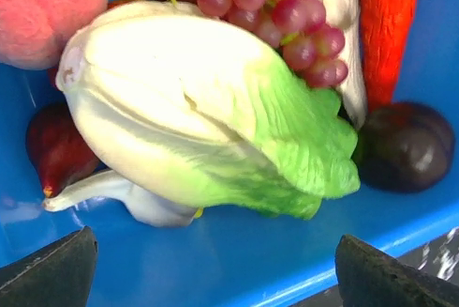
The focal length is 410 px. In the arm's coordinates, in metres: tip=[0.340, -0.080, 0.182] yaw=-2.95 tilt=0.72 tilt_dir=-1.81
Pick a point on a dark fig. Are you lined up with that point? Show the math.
Dark fig: pixel (403, 155)
Spot straight below the gripper: (172, 201)
Offset right in the picture ≈ 0.148 m
Offset up in the picture ≈ 0.017 m
Picture right, in the arm's axes = (cos(yaw), sin(yaw)) = (cos(-2.95), sin(-2.95)) = (-0.982, -0.190)
Picture up, in the arm's axes = (-sin(yaw), cos(yaw)) = (0.190, -0.982)
Move = offset right · picture right + offset up · picture up = 0.148 · (-0.982, -0.190) + 0.017 · (0.190, -0.982) = (-0.142, -0.045) m
Target = tip + move = (0.340, -0.080) + (-0.142, -0.045) = (0.198, -0.125) m
Length of the move = √((-0.142)² + (-0.045)²) = 0.149 m
Lined up (within 0.02 m)? 0.149 ≥ 0.02, so no
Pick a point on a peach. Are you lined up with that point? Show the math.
Peach: pixel (20, 9)
Spot straight below the gripper: (172, 201)
Offset right in the picture ≈ -0.062 m
Offset up in the picture ≈ 0.086 m
Picture right, in the arm's axes = (cos(yaw), sin(yaw)) = (cos(-2.95), sin(-2.95)) = (-0.982, -0.190)
Picture up, in the arm's axes = (-sin(yaw), cos(yaw)) = (0.190, -0.982)
Move = offset right · picture right + offset up · picture up = -0.062 · (-0.982, -0.190) + 0.086 · (0.190, -0.982) = (0.077, -0.073) m
Target = tip + move = (0.340, -0.080) + (0.077, -0.073) = (0.417, -0.153) m
Length of the move = √(0.077² + (-0.073)²) = 0.106 m
Lined up (within 0.02 m)? 0.106 ≥ 0.02, so no
